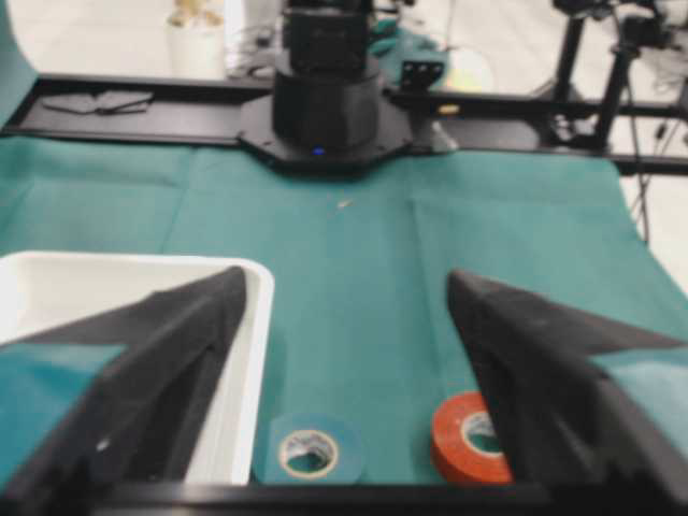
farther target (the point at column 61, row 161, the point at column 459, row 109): The point at column 459, row 109.
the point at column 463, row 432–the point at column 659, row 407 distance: 38 cm.
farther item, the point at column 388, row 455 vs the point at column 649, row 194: The point at column 649, row 194.
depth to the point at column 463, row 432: 45 cm.
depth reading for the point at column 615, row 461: 9 cm.
